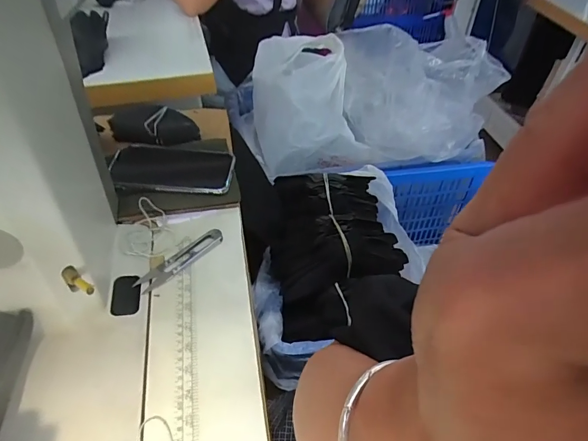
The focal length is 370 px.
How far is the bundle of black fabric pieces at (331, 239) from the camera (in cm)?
67.1
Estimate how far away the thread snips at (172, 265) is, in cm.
45.6
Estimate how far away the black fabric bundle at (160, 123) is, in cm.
57.8
